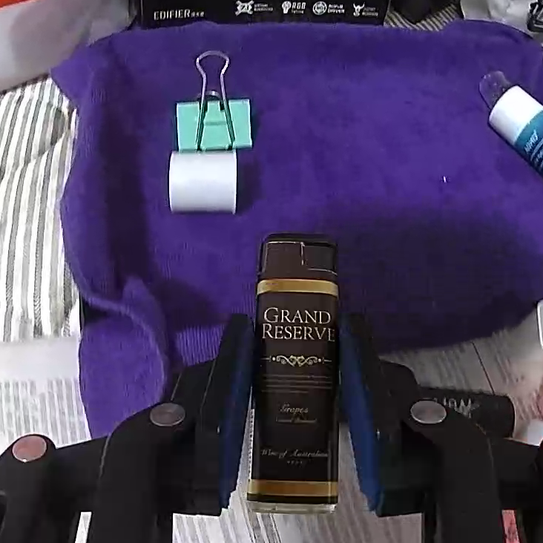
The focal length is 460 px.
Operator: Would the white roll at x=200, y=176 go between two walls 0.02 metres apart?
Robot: No.
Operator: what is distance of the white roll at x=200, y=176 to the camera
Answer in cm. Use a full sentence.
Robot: Measured from the camera, the white roll at x=200, y=176 is 20.3 centimetres away.
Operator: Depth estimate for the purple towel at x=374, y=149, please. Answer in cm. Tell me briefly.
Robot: The depth of the purple towel at x=374, y=149 is 26.8 centimetres.
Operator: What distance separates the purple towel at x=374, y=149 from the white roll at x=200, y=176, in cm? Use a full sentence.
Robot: The distance separating the purple towel at x=374, y=149 and the white roll at x=200, y=176 is roughly 11.3 centimetres.
